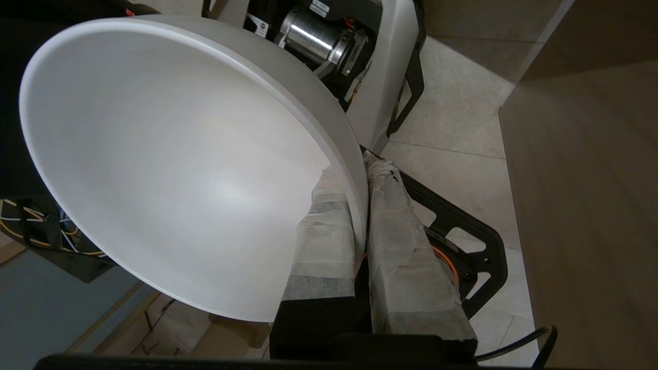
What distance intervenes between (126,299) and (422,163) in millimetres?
1996

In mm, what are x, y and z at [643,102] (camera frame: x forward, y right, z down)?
(363, 346, -95)

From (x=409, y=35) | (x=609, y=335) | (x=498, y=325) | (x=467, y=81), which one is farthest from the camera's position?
(x=498, y=325)

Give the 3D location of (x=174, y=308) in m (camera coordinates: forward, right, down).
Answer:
(2.116, -0.997, 0.767)

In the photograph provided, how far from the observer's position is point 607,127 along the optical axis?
40.3 centimetres

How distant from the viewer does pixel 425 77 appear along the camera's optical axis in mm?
978

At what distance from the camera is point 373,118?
812 mm

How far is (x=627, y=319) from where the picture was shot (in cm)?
26.4

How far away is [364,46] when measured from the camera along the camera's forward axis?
82.5 centimetres

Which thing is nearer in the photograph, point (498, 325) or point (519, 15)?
point (519, 15)

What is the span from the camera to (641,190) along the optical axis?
0.309 m

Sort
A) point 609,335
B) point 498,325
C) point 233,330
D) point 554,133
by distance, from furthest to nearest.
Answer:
point 233,330 > point 498,325 > point 554,133 > point 609,335

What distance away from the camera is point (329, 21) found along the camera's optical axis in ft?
2.623

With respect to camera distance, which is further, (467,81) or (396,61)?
(467,81)

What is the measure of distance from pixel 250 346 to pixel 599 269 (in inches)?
79.38

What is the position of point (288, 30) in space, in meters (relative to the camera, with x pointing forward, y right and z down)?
(0.816, -0.103, -0.390)

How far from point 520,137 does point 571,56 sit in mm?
170

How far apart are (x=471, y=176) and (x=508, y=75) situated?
0.332m

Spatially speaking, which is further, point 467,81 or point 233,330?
point 233,330

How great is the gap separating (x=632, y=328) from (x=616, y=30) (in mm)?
471

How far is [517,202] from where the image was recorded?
545mm

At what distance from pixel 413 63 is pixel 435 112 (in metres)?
0.287

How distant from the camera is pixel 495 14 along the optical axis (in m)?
0.844
